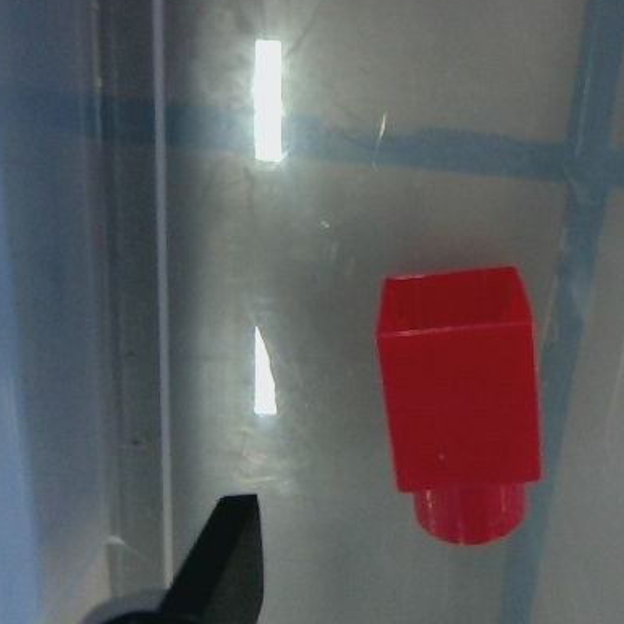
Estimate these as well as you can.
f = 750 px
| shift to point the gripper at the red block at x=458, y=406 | left: 0.6 cm and up: 2.6 cm |
